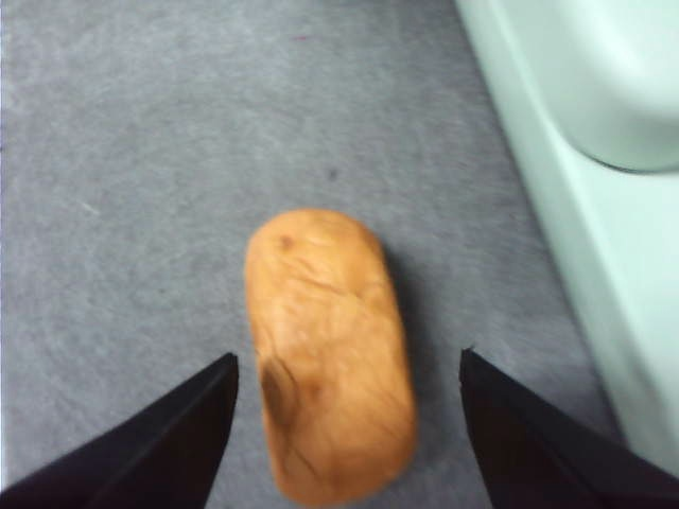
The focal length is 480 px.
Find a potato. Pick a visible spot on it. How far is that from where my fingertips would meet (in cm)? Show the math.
Where the fingertips would meet: at (351, 367), depth ≈ 12.3 cm
Potato: at (341, 419), depth ≈ 12.9 cm
Forward = object depth − fingertip depth = 12.9 − 12.3 = 0.6 cm
Right of the fingertips ≈ -0.3 cm
Down from the fingertips ≈ 1.5 cm
Straight-line distance = √(forward² + right² + down²) = √(0.6² + (-0.3)² + 1.5²) = 1.6 cm
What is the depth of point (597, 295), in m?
0.14
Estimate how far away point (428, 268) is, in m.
0.19
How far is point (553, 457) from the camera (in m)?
0.08
